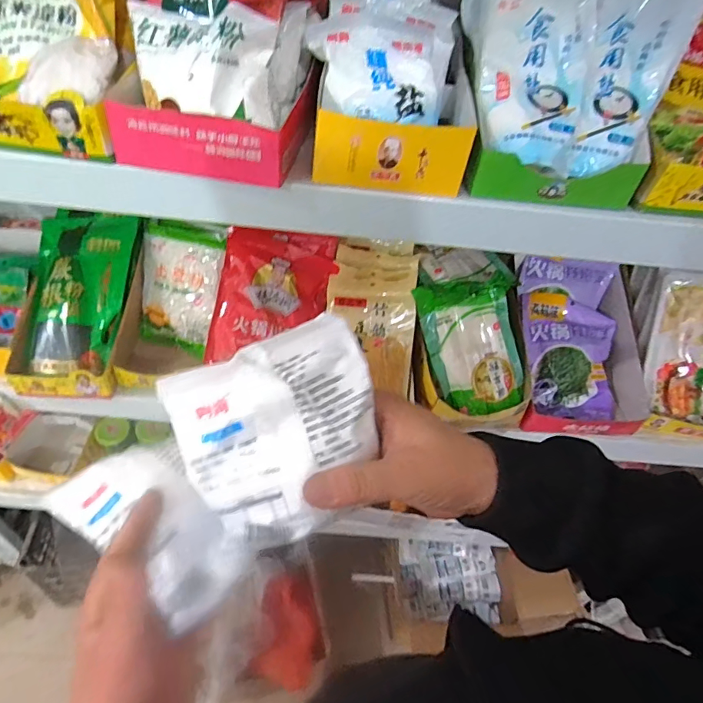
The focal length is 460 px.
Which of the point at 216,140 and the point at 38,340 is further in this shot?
the point at 38,340

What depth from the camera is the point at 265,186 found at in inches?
16.51

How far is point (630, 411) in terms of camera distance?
2.649ft

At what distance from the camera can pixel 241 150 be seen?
397 mm

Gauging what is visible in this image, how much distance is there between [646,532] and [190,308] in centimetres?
66.0

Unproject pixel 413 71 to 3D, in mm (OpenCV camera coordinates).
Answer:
(57, -259, 419)

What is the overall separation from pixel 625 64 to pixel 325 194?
297 mm

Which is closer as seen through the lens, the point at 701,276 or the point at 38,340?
the point at 38,340

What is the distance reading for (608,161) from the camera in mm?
445

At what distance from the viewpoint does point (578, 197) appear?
0.49 meters

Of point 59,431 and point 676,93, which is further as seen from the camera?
point 59,431

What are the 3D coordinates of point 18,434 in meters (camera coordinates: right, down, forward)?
(-0.757, 0.186, 1.035)

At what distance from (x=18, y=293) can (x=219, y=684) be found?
0.91 metres

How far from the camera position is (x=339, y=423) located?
27.1 centimetres

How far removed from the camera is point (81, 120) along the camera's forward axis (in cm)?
39.0

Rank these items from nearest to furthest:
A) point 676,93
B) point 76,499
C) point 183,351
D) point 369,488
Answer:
point 369,488, point 76,499, point 676,93, point 183,351

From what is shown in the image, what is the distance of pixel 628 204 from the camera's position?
46.5 centimetres

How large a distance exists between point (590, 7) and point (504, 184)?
0.546ft

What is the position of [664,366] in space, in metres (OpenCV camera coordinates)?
(0.537, 0.023, 0.823)

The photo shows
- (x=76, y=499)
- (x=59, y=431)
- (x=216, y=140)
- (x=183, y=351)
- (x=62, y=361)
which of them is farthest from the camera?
(x=59, y=431)

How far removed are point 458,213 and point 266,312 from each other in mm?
325

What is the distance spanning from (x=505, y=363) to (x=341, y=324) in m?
0.49

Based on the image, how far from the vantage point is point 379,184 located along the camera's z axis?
43.4 centimetres
